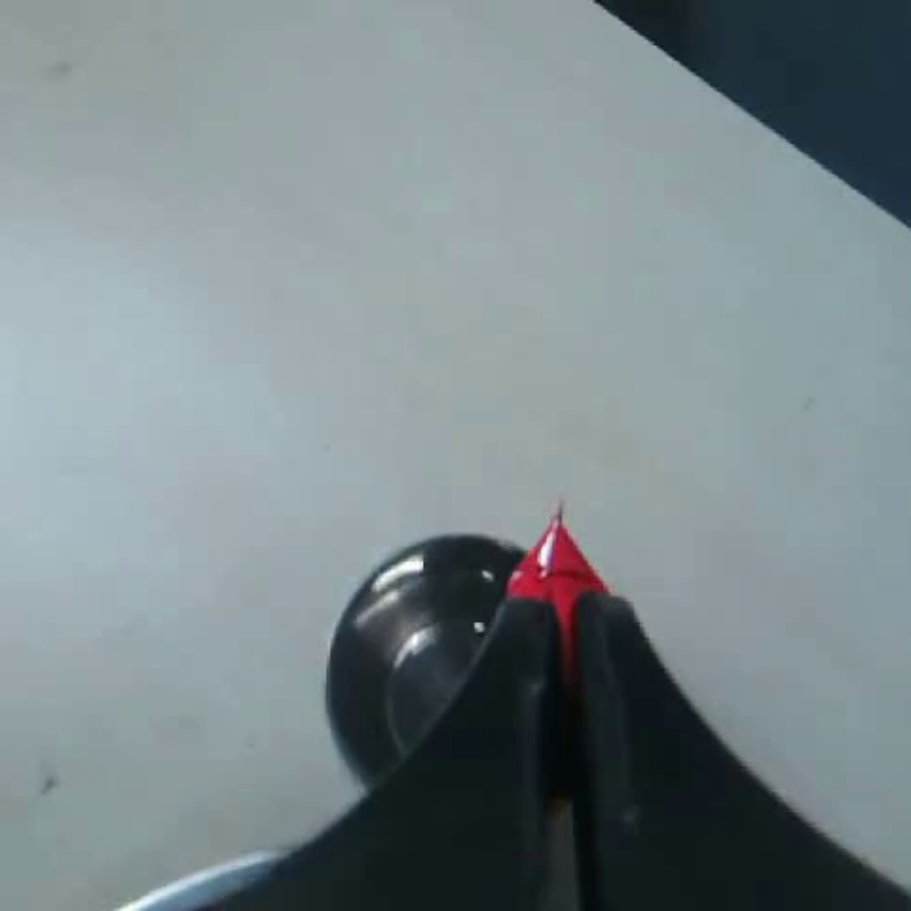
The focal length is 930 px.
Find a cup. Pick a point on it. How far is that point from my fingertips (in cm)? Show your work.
Where the fingertips would meet: pixel (566, 663), depth ≈ 12.0 cm
Cup: pixel (407, 644), depth ≈ 23.0 cm
Ahead = object depth - fingertip depth = 23.0 - 12.0 = 11.0 cm
Right of the fingertips ≈ -4.0 cm
Down from the fingertips ≈ 2.4 cm
Total distance = √(ahead² + right² + down²) = √(11.0² + (-4.0)² + 2.4²) = 11.9 cm
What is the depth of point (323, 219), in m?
0.372
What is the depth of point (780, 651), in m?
0.317
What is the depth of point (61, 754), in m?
0.284
